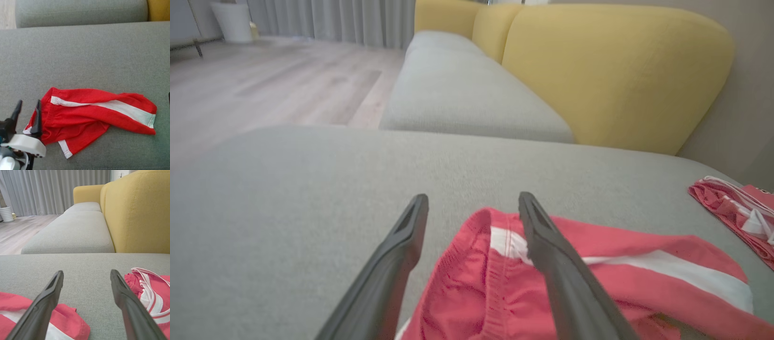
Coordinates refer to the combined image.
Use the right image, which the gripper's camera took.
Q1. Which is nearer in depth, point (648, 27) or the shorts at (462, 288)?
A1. the shorts at (462, 288)

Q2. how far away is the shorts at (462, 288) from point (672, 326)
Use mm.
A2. 177 mm

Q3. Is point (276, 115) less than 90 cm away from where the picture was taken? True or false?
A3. false

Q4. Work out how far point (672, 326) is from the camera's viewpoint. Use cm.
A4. 18.2 cm

